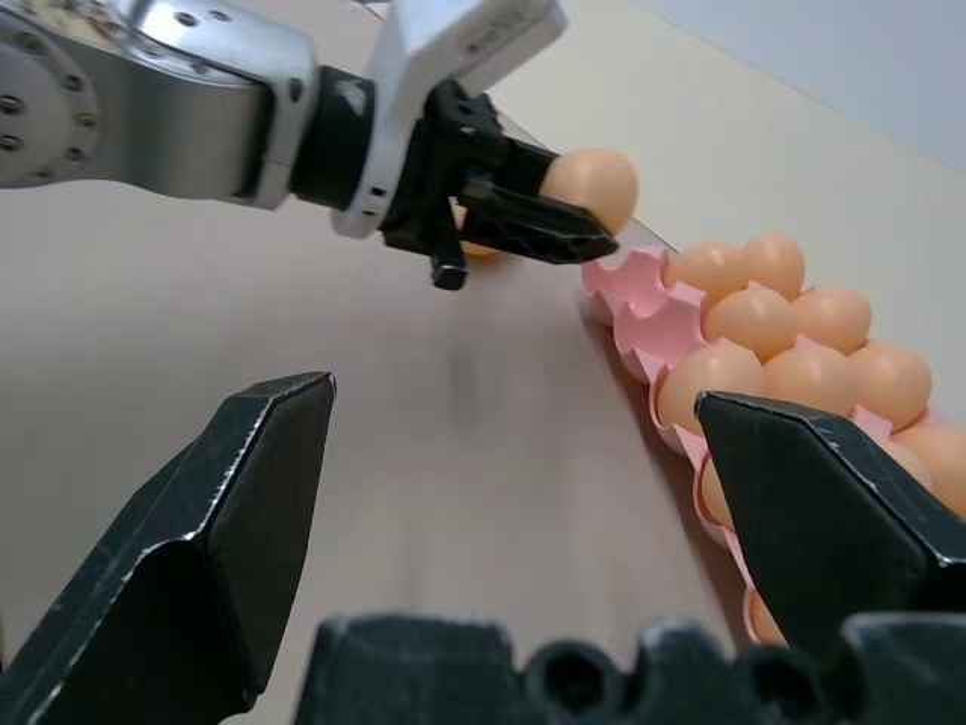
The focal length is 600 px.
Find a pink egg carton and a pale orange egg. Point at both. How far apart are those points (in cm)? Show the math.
Pink egg carton: at (652, 317), depth ≈ 30.8 cm
Pale orange egg: at (752, 317), depth ≈ 28.4 cm
Gap in the image plane ≈ 4.1 cm
Depth gap = 30.8 - 28.4 = 2.4 cm
Straight-line distance = √(gap in the image plane² + depth gap²) = √(4.1² + 2.4²) = 4.8 cm
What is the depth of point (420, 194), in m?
0.229
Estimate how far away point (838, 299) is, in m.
0.301
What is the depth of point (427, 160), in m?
0.222
